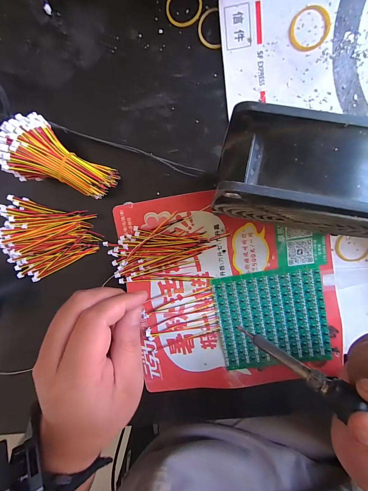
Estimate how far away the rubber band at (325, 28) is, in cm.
19.6
